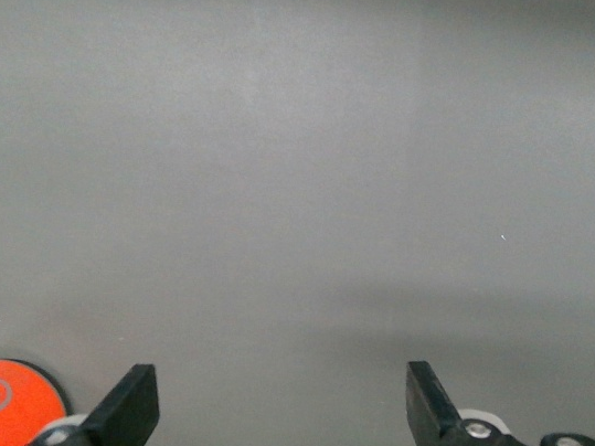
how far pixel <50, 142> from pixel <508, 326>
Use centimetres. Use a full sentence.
The vector from pixel <50, 142> to pixel <508, 326> has a length of 67.2 centimetres.
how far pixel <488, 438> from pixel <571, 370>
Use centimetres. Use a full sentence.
The vector from pixel <488, 438> to pixel <571, 370> has a length of 59.2 centimetres.
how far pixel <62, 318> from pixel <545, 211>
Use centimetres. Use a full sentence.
The vector from pixel <62, 318> to pixel <545, 211> has a length of 68.6 centimetres.
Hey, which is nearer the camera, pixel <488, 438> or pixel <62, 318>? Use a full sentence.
Checking pixel <488, 438> against pixel <62, 318>, the one with less depth is pixel <488, 438>.
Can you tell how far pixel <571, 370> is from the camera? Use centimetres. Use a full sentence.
The camera is separated from pixel <571, 370> by 56.8 centimetres.
